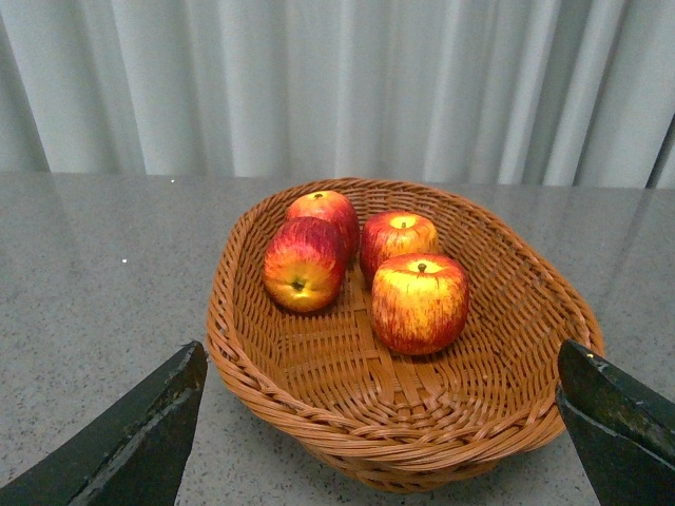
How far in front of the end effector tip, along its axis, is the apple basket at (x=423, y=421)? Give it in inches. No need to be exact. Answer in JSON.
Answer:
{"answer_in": 3}
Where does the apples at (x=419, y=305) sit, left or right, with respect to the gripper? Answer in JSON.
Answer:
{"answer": "right"}
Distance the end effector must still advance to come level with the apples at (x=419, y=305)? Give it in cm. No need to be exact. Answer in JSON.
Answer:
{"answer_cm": 14}
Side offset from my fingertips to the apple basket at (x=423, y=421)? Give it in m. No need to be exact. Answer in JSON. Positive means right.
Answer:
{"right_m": 0.04}
